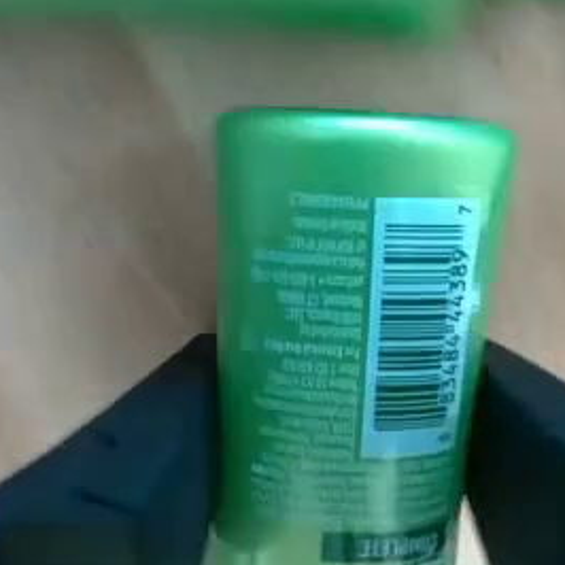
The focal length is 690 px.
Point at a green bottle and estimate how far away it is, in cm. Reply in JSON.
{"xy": [362, 194], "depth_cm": 7.3}
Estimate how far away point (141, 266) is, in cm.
10.2
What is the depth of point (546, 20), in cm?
9.5
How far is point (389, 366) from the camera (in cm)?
7.7
